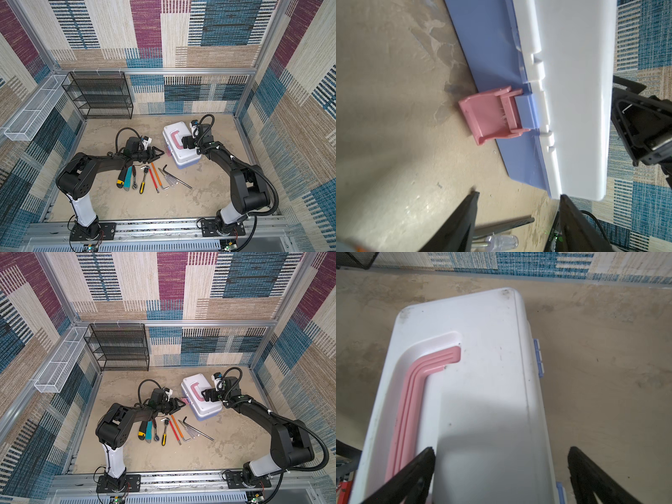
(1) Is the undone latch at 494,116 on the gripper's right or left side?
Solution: Relative to the end effector, the undone latch at 494,116 falls on the left.
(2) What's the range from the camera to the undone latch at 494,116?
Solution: The camera sees the undone latch at 494,116 at a depth of 131 millimetres.
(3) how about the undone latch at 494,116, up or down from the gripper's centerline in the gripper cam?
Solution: Per the wrist feed, pointing the jaws at the undone latch at 494,116 needs a move up.
